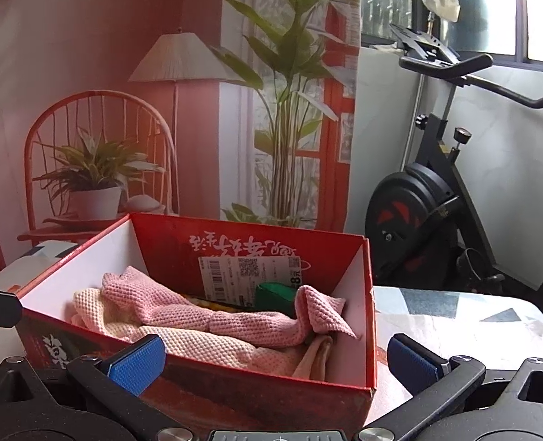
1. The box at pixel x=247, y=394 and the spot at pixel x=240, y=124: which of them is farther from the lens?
spot at pixel x=240, y=124
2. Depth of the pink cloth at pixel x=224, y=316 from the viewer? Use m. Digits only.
0.320
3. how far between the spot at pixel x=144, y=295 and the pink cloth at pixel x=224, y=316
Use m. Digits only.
0.088
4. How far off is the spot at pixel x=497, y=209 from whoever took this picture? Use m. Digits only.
1.042
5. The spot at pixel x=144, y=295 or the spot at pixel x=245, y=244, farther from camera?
spot at pixel x=245, y=244
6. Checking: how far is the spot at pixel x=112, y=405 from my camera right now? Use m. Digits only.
0.062
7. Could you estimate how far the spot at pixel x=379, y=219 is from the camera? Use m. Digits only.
1.272
